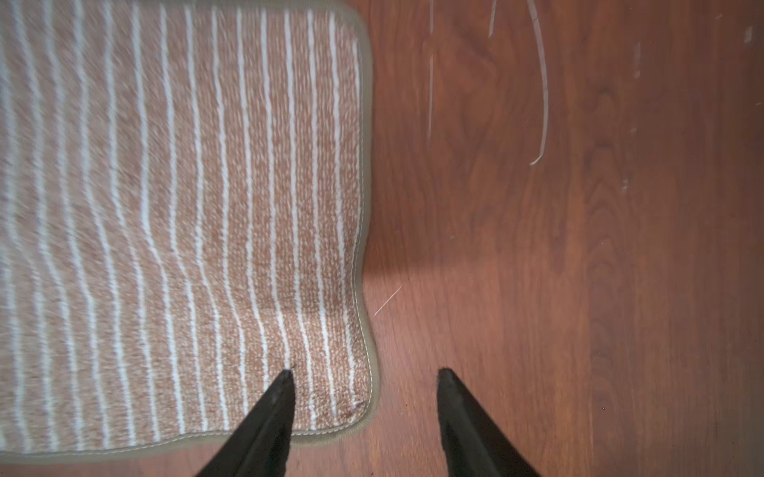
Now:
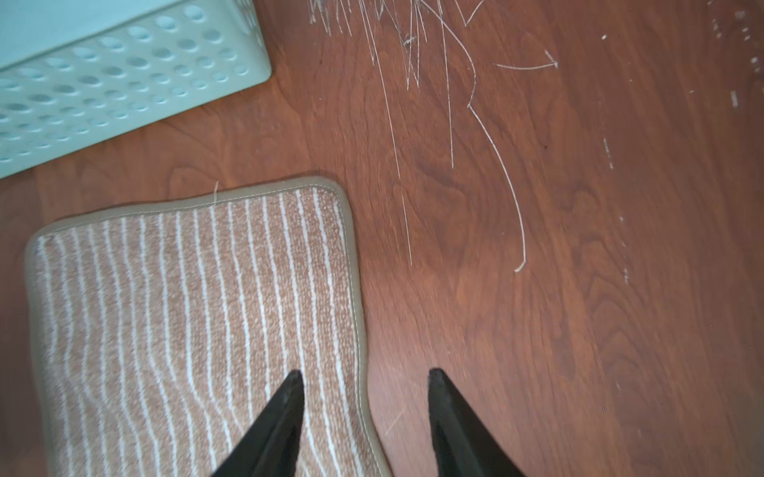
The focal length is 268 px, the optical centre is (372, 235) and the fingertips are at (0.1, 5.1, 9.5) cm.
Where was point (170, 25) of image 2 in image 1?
out of view
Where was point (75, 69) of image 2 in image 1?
out of view
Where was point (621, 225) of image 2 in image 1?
[631, 136]
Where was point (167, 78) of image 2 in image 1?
out of view
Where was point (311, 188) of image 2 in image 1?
[328, 12]
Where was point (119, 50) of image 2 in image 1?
out of view
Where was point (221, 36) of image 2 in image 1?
out of view
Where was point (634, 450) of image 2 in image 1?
[595, 344]
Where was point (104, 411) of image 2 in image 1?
[12, 254]
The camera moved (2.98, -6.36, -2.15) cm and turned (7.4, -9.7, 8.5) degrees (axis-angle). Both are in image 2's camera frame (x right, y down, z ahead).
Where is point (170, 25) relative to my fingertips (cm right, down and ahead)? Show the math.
In image 1: out of view, so can't triangulate
Estimated depth ≈ 14.1 cm
Right of the camera ≈ -10.7 cm
Down from the camera ≈ -10.4 cm
From the fingertips = (right, down, depth) - fingertips = (-10.7, -10.4, 14.1) - (0.1, 5.1, 9.5) = (-10.8, -15.5, 4.6) cm
Is that point where the fingertips would close? no
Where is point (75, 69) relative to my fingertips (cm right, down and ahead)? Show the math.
In image 1: out of view, so can't triangulate
Estimated depth ≈ 14.8 cm
Right of the camera ≈ -16.4 cm
Down from the camera ≈ -8.6 cm
From the fingertips = (right, down, depth) - fingertips = (-16.4, -8.6, 14.8) - (0.1, 5.1, 9.5) = (-16.5, -13.7, 5.3) cm
Is that point where the fingertips would close? no
